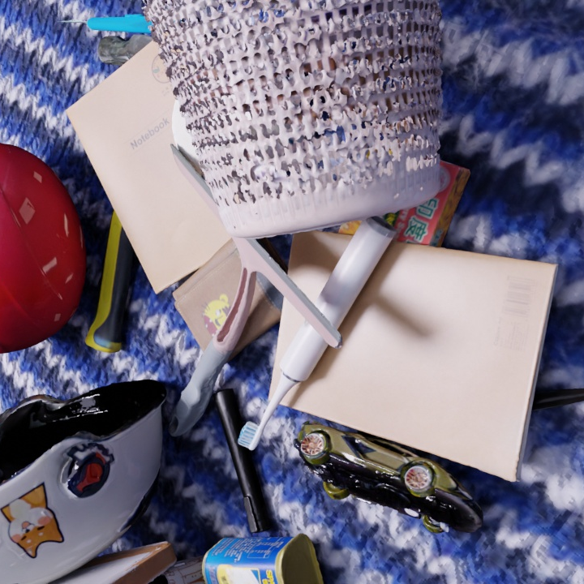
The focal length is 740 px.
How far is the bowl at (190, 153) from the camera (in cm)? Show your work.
Opposite edges: (175, 101), (286, 175)
Actual span ≈ 11.4 cm
Apparent span = √((286 − 175)² + (175 − 101)²) = 133 px
Depth = focal length × actual span / apparent span = 740 × 11.4 / 133 = 63.4 cm
